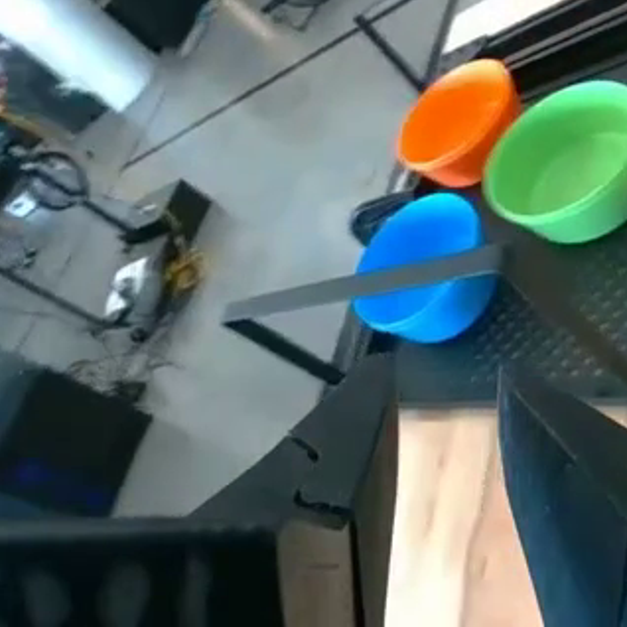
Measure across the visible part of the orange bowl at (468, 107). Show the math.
Actual span ≈ 12.0 cm
Edge pixels: (427, 176), (494, 60)
Span in the image = √((494 − 427)² + (176 − 60)²) = 134 px
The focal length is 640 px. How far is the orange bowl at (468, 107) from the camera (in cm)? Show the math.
Distance from the camera = focal length × actual span ÷ span in the image = 640 × 12.0 ÷ 134 = 57.3 cm
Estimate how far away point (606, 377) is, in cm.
38.9
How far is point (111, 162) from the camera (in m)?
4.85
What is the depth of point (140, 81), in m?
5.44
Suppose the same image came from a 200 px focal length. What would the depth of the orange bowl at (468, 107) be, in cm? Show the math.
Distance from the camera = focal length × actual span ÷ span in the image = 200 × 12.0 ÷ 134 = 17.9 cm
